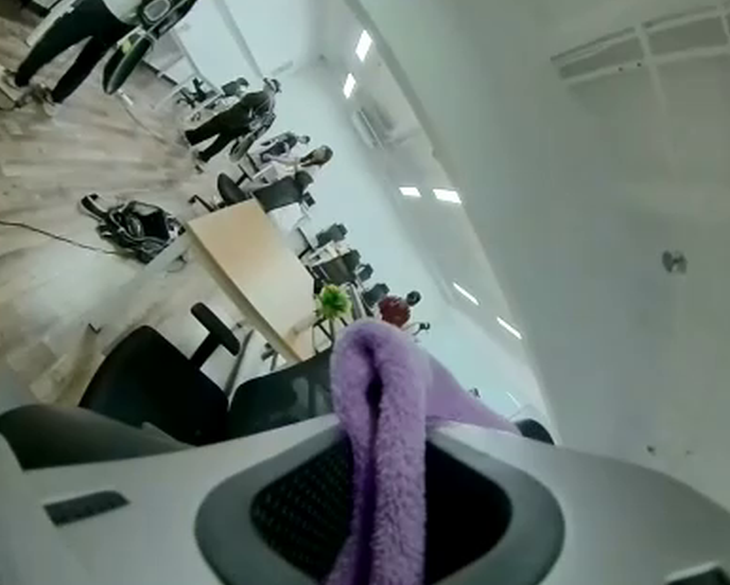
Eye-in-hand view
Looking at the spot at x=589, y=252 and the spot at x=133, y=188, what sits nearer the lens is the spot at x=133, y=188.
For the spot at x=413, y=493 versus the spot at x=188, y=345, closer to the camera is the spot at x=413, y=493.
Of the two, the spot at x=401, y=14 and the spot at x=606, y=256, the farther is the spot at x=606, y=256.
